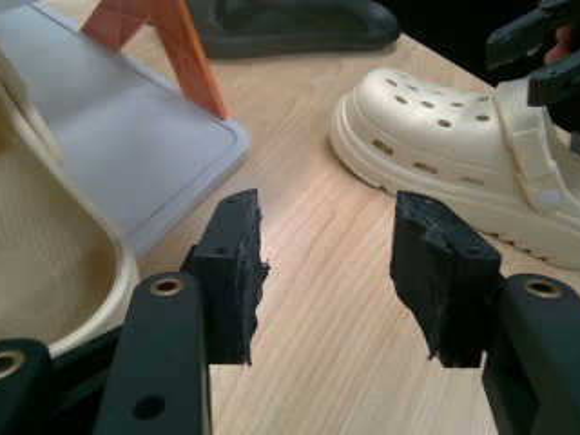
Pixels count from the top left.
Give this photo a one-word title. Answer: Clogs
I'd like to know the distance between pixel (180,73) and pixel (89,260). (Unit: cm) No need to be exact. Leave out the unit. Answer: 18
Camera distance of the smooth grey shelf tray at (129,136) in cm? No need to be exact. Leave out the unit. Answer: 27
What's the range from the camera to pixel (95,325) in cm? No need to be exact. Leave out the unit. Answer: 14
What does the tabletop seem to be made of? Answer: Light wood or wood-look laminate
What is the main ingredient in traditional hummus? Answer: Chickpeas
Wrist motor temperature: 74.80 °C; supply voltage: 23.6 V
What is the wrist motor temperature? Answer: 74.80 °C
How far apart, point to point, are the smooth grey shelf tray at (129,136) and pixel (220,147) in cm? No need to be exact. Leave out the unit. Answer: 6
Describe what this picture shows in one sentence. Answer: Open black gripper jaws are held over a light wood-grain table with cream clogs, a dark grey shoe, and a flat grey panel with an orange piece standing on it.
